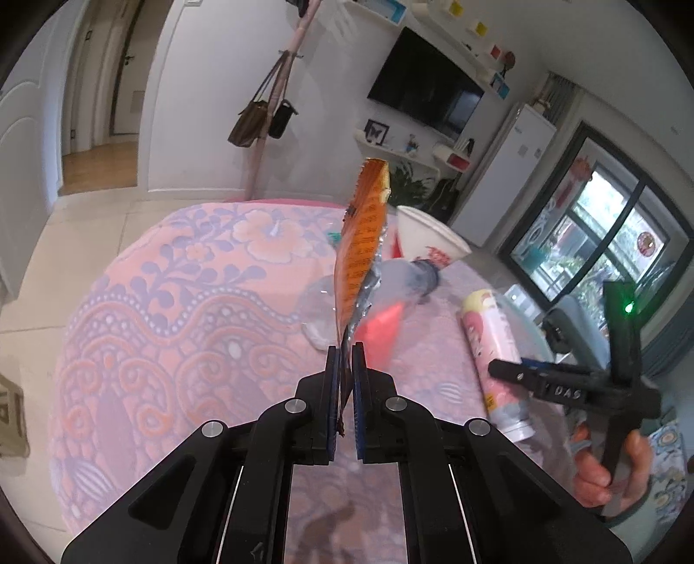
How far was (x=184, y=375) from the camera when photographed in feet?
0.495

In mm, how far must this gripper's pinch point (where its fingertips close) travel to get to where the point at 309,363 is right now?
80

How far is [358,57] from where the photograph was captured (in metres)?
1.240

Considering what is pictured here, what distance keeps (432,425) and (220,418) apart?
140 mm

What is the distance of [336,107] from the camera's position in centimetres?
148.9

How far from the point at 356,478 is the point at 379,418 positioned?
0.381 ft

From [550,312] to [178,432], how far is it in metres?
2.225

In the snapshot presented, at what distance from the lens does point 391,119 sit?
171.8 centimetres

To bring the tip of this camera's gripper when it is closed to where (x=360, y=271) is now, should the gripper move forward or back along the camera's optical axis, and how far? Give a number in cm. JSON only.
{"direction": "back", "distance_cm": 3.5}

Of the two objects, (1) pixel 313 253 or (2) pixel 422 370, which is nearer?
(2) pixel 422 370

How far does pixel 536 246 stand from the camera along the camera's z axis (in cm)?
334.2

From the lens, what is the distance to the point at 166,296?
0.185 m

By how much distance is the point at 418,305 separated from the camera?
0.304 meters

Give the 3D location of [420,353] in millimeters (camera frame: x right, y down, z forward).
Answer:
(73, 67, 253)

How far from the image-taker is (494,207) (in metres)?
2.484

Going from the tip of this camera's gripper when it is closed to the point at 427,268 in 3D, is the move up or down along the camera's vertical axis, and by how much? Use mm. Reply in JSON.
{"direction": "up", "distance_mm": 53}

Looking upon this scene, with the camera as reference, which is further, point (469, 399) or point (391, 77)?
point (391, 77)

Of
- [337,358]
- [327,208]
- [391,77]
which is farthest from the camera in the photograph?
[391,77]

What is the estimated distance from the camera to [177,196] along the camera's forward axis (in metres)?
1.410

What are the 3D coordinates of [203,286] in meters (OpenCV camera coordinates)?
(-0.125, 0.001, 0.208)

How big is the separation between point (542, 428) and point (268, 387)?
0.334m

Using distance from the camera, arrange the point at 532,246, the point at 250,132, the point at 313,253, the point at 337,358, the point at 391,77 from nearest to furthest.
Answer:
the point at 337,358 → the point at 313,253 → the point at 250,132 → the point at 391,77 → the point at 532,246

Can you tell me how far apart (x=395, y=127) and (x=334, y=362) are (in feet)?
7.078

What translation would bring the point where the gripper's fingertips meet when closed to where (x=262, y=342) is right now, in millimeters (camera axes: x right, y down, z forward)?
(-66, 8, 66)

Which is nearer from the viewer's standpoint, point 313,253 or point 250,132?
point 313,253

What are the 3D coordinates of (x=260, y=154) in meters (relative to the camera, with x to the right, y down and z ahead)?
(-0.493, -0.745, 1.322)

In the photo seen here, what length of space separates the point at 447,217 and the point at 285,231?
2837mm
